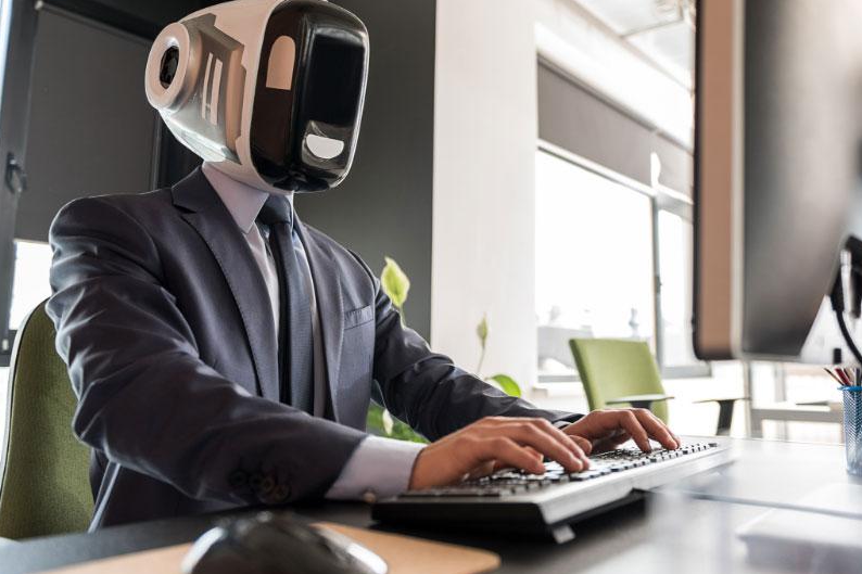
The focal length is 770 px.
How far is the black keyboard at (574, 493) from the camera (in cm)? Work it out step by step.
Endpoints: (377, 523), (732, 446)
Actual size ≈ 29.0 cm
Size in the image = √((732 - 377)² + (523 - 446)²) = 363 px
Distance from the camera = focal length · actual size / size in the image = 770 · 29.0 / 363 = 61.5 cm
